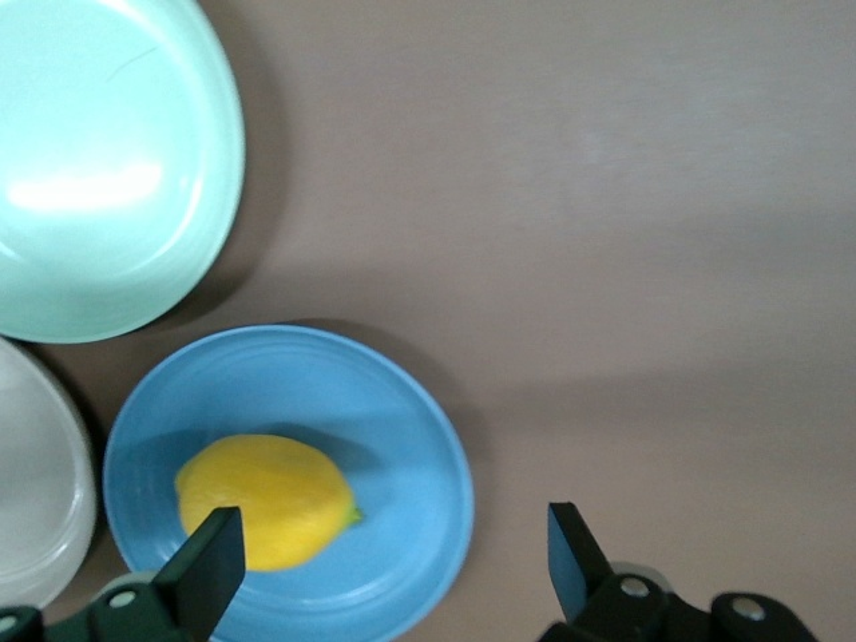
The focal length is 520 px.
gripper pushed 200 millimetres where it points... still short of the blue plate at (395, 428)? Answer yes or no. no
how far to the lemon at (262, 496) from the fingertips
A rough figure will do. The fingertips are 105 millimetres from the lemon at (262, 496).
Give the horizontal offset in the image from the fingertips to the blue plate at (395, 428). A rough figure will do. I'd say 7 millimetres left.
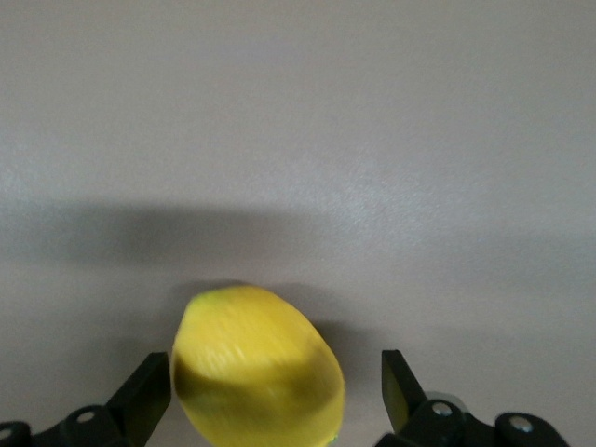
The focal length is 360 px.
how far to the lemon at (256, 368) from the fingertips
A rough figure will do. The fingertips are 36 millimetres from the lemon at (256, 368).
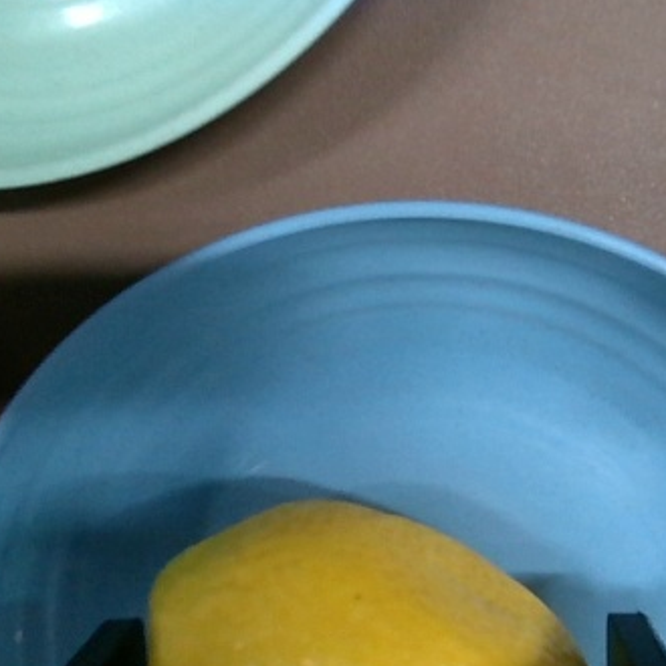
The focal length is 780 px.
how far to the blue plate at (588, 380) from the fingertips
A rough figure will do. The fingertips are 68 millimetres from the blue plate at (588, 380).
